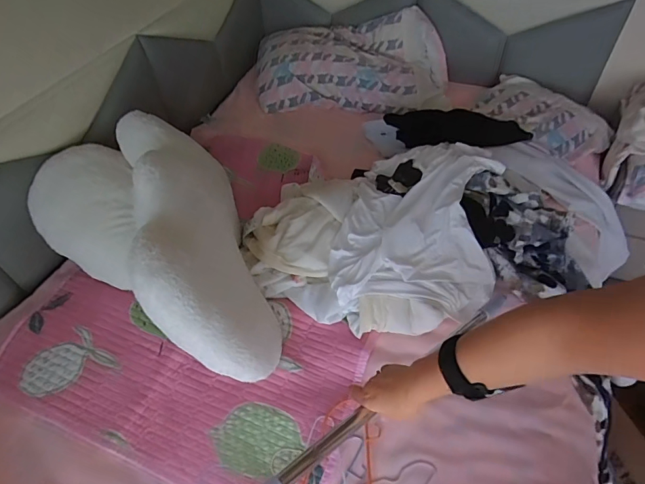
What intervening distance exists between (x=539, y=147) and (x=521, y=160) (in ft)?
0.364

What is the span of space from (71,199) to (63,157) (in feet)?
0.320

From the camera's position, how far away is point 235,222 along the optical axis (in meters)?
0.959

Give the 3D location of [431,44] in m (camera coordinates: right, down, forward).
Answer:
(0.347, -0.629, 1.354)

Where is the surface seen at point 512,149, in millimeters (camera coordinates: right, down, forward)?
(488, -239, 1095)

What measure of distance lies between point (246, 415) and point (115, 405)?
24.2cm

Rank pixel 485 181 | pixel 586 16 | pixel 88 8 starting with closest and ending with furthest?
pixel 485 181 < pixel 586 16 < pixel 88 8

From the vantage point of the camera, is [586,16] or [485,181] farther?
[586,16]

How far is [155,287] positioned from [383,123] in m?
0.794

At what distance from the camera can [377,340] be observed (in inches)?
33.42

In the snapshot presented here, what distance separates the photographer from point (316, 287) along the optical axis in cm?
89.1

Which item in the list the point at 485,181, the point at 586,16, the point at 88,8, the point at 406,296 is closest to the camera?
the point at 406,296

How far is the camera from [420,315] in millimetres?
830

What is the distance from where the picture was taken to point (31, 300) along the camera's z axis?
93.5 cm

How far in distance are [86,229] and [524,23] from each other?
132.6 centimetres

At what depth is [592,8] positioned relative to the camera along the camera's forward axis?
1.234m

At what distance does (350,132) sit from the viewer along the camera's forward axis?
1.329 metres

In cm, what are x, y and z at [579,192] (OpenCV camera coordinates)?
(66.9, -12.9, 110.6)

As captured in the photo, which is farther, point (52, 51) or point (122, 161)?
point (52, 51)

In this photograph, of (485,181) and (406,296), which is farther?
(485,181)

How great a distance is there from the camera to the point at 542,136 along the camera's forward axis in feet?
3.826

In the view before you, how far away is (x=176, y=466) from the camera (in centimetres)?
71.0

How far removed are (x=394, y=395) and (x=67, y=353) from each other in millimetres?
671
